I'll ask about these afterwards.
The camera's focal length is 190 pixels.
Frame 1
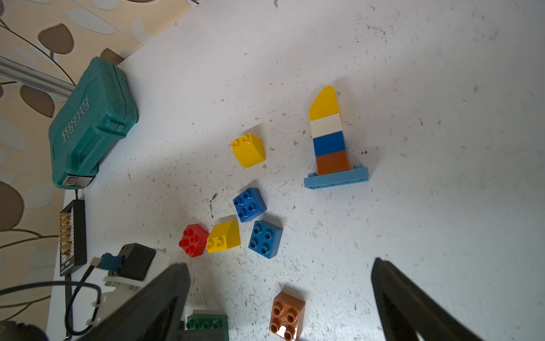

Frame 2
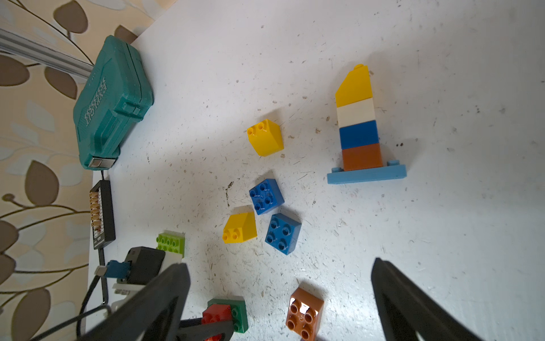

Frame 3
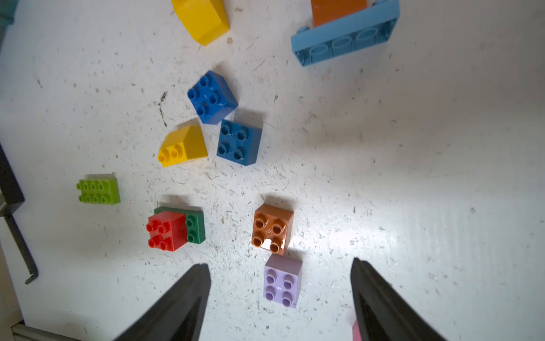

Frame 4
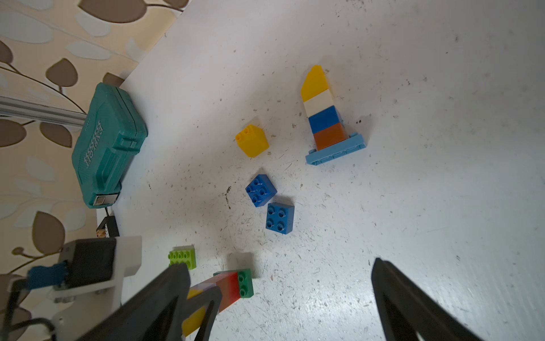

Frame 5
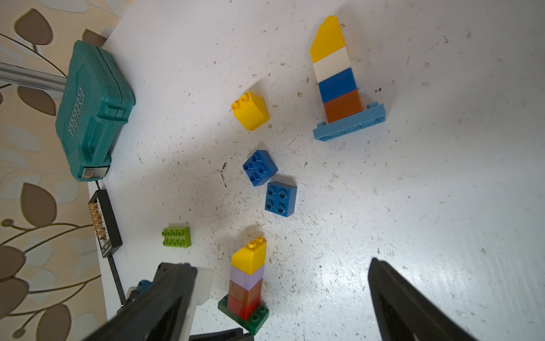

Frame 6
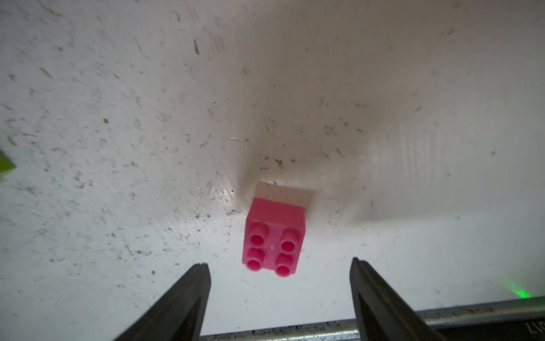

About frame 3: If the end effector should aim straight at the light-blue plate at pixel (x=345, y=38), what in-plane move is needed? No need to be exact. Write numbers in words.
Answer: Right by four centimetres; up by ten centimetres.
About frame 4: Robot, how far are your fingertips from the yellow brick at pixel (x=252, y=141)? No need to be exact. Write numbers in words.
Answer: Twenty centimetres.
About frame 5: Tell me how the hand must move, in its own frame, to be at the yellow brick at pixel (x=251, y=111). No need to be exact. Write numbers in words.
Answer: Left by three centimetres; up by four centimetres; forward by eighteen centimetres.
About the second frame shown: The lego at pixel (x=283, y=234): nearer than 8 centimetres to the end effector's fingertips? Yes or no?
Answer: No.
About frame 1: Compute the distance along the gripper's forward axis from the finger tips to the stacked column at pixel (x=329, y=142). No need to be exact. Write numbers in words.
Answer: Thirteen centimetres.
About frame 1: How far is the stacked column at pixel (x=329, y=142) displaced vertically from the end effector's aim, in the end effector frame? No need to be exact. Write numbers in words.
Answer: Up by two centimetres.
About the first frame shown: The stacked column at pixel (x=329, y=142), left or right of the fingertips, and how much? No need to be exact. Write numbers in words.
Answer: Right by five centimetres.
